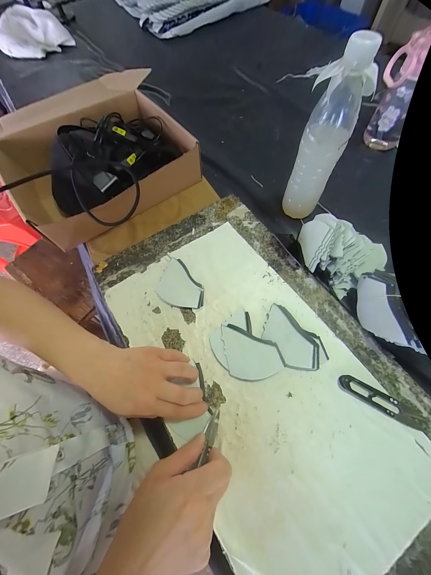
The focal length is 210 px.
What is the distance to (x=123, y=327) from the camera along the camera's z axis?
317 millimetres

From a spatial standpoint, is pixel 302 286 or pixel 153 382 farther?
pixel 302 286

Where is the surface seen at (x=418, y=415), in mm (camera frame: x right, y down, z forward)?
(254, 160, 261)

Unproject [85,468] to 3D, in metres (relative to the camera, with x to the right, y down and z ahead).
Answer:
(-0.143, 0.198, 0.229)

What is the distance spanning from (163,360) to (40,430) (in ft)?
0.418

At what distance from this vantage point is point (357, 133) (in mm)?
510

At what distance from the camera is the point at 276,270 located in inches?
13.71

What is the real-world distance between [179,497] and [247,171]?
56.8 centimetres

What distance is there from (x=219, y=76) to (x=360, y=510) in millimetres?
1064

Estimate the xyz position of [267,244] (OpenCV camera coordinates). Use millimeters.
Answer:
(92, -76, 370)

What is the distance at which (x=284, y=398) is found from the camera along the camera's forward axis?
0.895 feet

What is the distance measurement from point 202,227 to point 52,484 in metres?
0.373

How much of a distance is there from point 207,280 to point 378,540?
35.3 centimetres

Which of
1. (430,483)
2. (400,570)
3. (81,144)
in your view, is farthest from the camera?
(81,144)

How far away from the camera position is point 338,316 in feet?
1.030

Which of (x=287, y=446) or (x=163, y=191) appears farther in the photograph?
(x=163, y=191)

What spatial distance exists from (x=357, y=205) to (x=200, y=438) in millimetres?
685

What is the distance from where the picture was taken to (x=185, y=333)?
1.024 feet

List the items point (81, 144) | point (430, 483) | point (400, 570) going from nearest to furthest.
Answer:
point (400, 570) < point (430, 483) < point (81, 144)

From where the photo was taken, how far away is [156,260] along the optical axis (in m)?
0.363

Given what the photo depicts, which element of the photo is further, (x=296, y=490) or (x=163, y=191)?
(x=163, y=191)

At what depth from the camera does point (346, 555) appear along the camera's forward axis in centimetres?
21.4

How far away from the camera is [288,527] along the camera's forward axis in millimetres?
224
